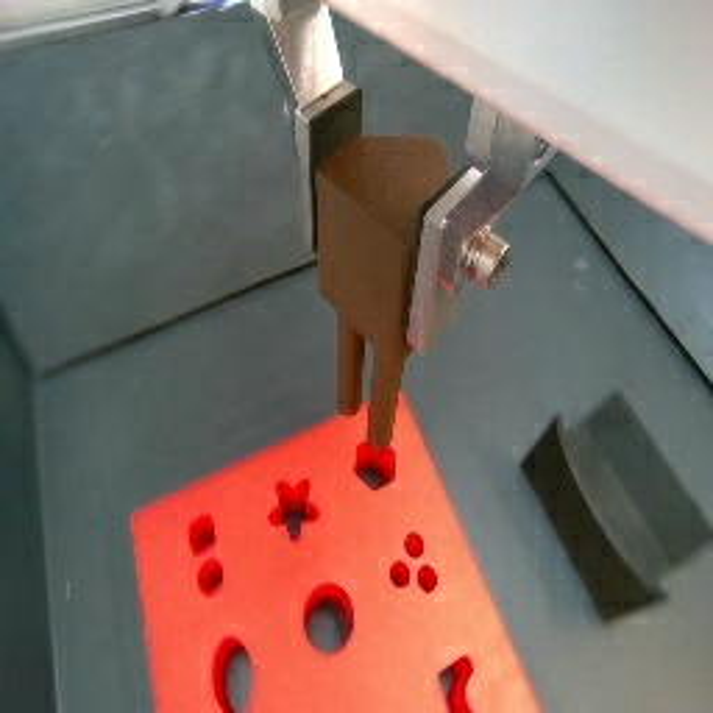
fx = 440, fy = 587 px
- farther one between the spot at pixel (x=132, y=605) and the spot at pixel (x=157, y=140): spot at pixel (x=157, y=140)
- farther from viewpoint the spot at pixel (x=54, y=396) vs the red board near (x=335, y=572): spot at pixel (x=54, y=396)
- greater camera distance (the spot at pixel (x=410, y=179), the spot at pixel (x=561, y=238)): spot at pixel (x=561, y=238)
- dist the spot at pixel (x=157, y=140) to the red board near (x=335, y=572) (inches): 13.5
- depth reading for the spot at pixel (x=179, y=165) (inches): 17.0
